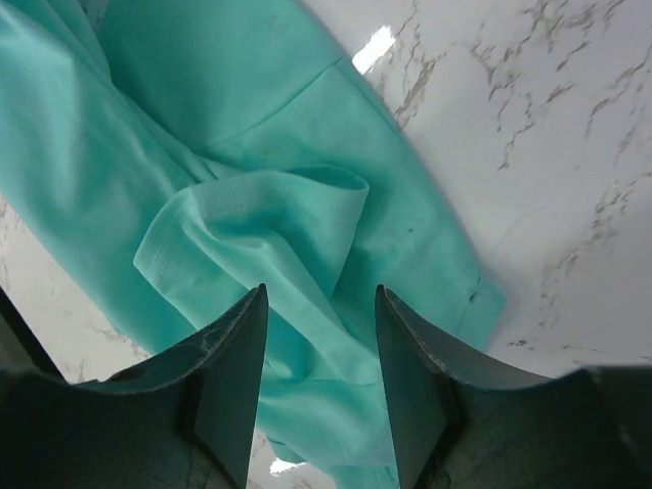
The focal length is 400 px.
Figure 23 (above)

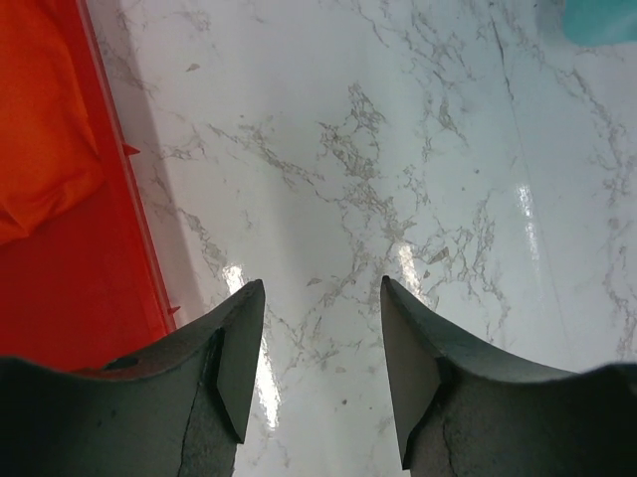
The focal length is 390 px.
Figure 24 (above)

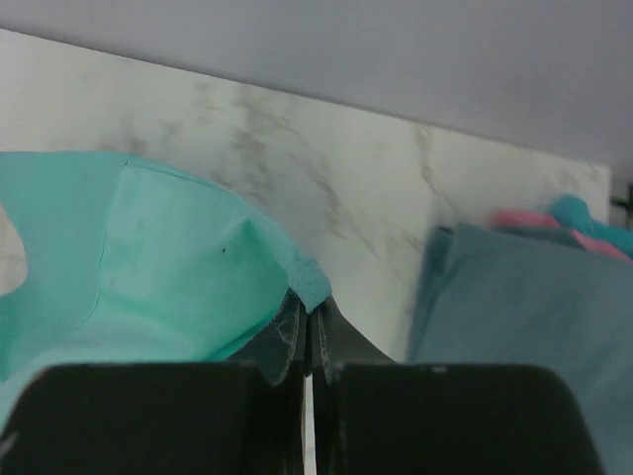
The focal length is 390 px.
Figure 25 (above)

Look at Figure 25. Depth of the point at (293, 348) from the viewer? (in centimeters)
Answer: 8.5
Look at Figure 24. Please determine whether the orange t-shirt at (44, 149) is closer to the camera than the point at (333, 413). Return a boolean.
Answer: true
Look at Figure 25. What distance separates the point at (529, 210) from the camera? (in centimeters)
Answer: 36.5
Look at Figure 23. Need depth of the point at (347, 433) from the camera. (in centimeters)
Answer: 19.4
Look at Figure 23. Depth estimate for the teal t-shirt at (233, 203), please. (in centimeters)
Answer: 18.8
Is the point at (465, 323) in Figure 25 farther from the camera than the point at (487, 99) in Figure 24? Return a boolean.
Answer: false
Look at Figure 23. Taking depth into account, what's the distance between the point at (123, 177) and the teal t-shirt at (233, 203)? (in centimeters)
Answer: 6.7
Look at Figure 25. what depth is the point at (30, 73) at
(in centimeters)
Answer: 33.5
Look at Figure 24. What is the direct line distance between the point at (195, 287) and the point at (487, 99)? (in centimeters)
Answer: 33.9
